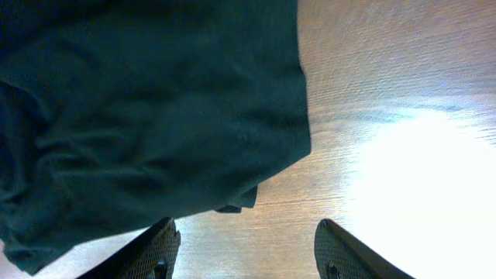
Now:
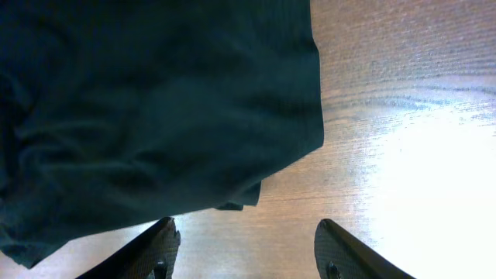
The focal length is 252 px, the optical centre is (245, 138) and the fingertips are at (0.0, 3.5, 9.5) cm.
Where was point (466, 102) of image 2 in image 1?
[428, 117]
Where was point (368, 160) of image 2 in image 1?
[350, 167]
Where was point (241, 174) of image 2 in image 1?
[240, 179]
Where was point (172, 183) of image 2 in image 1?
[178, 187]
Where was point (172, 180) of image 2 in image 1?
[178, 184]
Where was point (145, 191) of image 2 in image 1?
[152, 195]
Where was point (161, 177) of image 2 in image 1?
[168, 182]
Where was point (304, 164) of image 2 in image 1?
[295, 170]
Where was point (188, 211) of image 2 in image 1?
[191, 214]
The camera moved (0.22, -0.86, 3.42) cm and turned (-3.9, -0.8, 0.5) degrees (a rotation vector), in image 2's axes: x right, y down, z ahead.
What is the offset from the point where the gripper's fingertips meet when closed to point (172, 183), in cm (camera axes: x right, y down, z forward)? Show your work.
Same point in image 1: (178, 187)
Lens distortion: small
Corrected for the turn = (178, 187) rotated by (3.9, 0.8, -0.5) degrees = (183, 170)
Disparity in y = 170 − 183 = -13 px
Pixels from centre = 170 − 138 = 32 px
Depth = (focal length × move down − pixels from centre × move ahead) / disparity = (252 × (-0.86) − 32 × 3.42) / (-13) = (-216.72 − 109.44) / (-13) = -326.16 / (-13) = 25.1 cm
Right of the camera = (x − centre x) × depth / focal length = (172 − 245) × 25.1 / 252 = -7.3 cm
Down from the camera = (y − centre y) × depth / focal length = (183 − 138) × 25.1 / 252 = 4.5 cm
From the fingertips = (right, down, depth) − fingertips = (-7.3, 4.5, 25.1) − (0.0, 3.5, 9.5) = (-7.3, 1.0, 15.6) cm
Between the fingers? no
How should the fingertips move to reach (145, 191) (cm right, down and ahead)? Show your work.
Same point in image 1: (152, 195)
Lens distortion: small
Corrected for the turn = (152, 195) rotated by (3.9, 0.8, -0.5) degrees = (158, 178)
Disparity in x = 158 − 145 = 13 px
Pixels from centre = 158 − 245 = -87 px
Depth = (focal length × move right − pixels from centre × move ahead) / disparity = (252 × 0.22 − (-87) × 3.42) / 13 = (55.44 − (-297.54)) / 13 = 352.98 / 13 = 27.2 cm
Right of the camera = (x − centre x) × depth / focal length = (145 − 245) × 27.2 / 252 = -10.8 cm
Down from the camera = (y − centre y) × depth / focal length = (191 − 138) × 27.2 / 252 = 5.7 cm
From the fingertips = (right, down, depth) − fingertips = (-10.8, 5.7, 27.2) − (0.0, 3.5, 9.5) = (-10.8, 2.2, 17.7) cm
Between the fingers? no
